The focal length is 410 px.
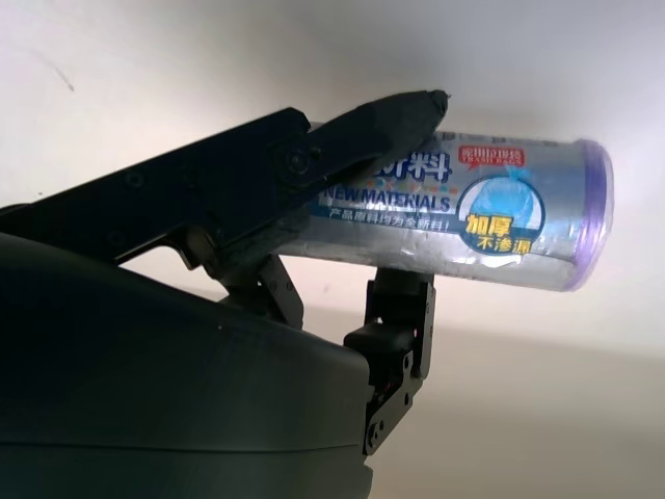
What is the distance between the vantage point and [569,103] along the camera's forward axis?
0.173 meters

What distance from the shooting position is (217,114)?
7.74 inches

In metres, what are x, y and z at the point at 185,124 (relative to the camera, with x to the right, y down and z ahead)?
(-0.078, -0.063, 0.203)

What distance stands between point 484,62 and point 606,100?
57 mm

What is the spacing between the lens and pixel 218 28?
0.164 metres

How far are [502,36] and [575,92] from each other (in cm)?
4.4

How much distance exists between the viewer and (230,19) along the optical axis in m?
0.161

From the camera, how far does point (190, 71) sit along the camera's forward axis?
181mm

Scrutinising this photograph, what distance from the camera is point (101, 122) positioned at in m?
0.208

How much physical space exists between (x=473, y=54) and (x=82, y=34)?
16.5 cm

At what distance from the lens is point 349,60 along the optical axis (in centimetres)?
16.6

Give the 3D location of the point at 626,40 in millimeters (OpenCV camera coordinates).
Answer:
(101, -75, 144)

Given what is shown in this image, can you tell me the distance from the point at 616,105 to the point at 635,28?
0.125 ft

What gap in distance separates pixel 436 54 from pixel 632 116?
0.093 meters

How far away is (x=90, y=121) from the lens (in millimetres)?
208

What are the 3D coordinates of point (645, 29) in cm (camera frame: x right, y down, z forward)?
(10.5, -7.6, 13.9)

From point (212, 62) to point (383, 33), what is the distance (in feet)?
0.248

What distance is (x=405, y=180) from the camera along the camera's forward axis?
0.096 meters
